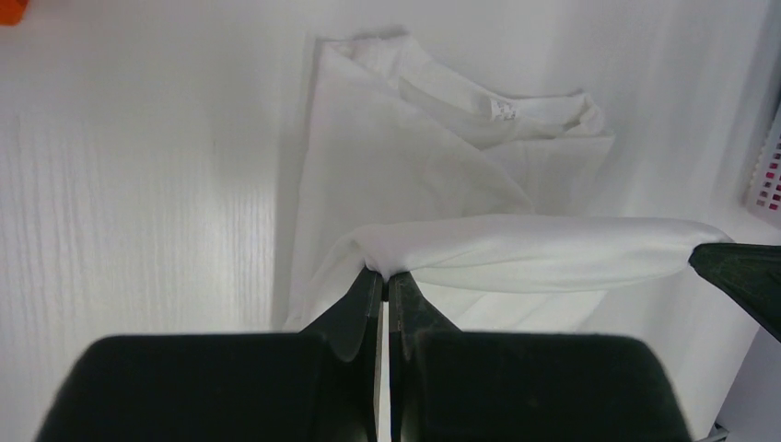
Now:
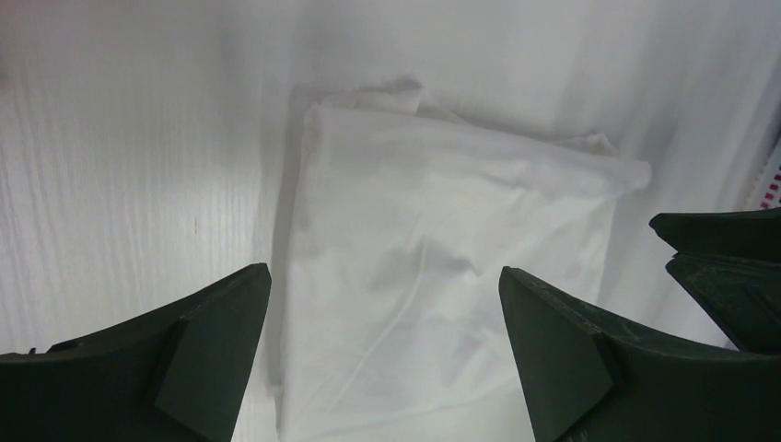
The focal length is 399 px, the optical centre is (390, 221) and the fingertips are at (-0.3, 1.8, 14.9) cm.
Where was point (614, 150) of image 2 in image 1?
[598, 110]
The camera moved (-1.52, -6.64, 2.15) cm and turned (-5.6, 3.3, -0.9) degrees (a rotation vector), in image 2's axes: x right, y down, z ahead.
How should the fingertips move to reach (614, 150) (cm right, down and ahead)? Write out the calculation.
Match in image 1: (598, 110)
Lens distortion: small
Without the rotation = (598, 110) rotated by (5.6, -3.3, 0.9) degrees = (578, 74)
Disparity in y = 74 - 150 = -76 px
Pixels from centre = 74 - 221 = -147 px
Depth = (focal length * move down - pixels from centre * move ahead) / disparity = (399 * (-6.64) - (-147) * 2.15) / (-76) = (-2649.36 - (-316.05)) / (-76) = -2333.31 / (-76) = 30.7 cm
Right of the camera: about 17.4 cm
Down from the camera: about -5.5 cm
Offset = (right, down, depth) - fingertips = (17.4, -5.5, 30.7) - (-0.3, 1.8, 14.9) = (17.7, -7.3, 15.8) cm
Between the fingers? no
